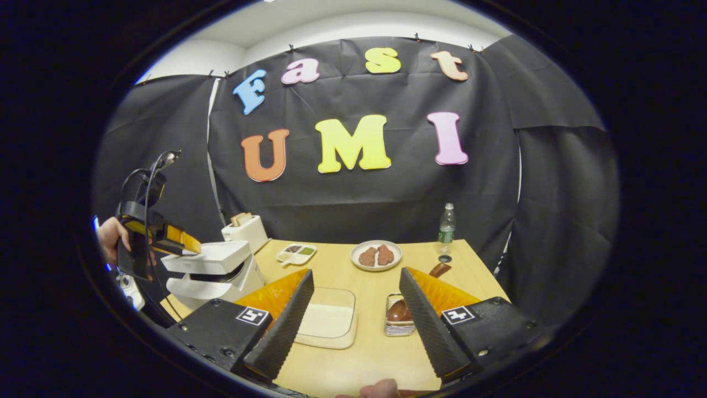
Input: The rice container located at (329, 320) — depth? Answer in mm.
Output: About 344 millimetres
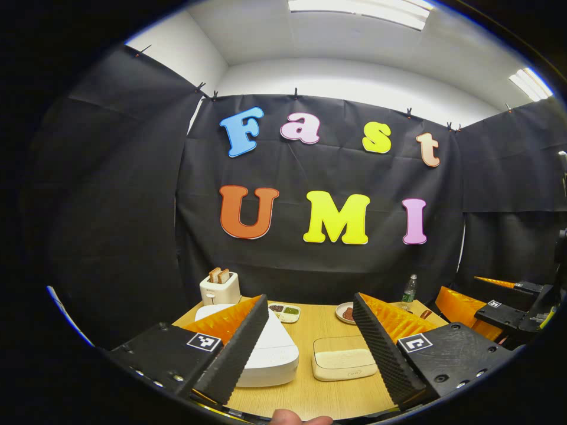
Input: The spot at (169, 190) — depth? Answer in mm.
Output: About 850 millimetres
